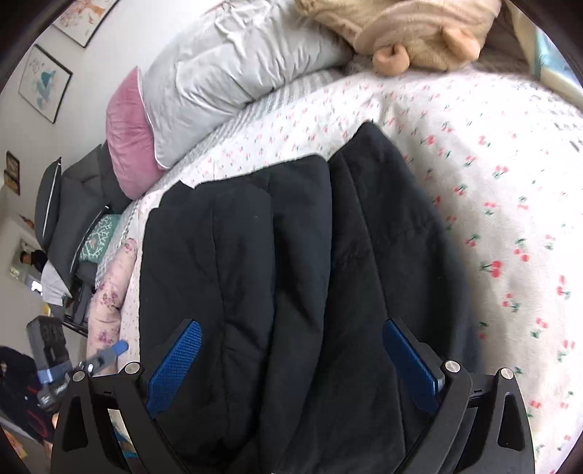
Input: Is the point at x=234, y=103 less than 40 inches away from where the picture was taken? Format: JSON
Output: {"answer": true}
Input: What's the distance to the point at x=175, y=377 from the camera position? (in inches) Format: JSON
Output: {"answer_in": 2.9}
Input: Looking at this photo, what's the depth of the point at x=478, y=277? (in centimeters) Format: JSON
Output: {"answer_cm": 11.5}
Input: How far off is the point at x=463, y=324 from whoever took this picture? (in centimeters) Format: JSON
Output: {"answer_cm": 10.1}
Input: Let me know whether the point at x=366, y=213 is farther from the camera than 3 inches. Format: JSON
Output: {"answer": true}
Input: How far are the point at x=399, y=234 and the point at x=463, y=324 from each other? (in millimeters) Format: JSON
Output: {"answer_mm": 81}
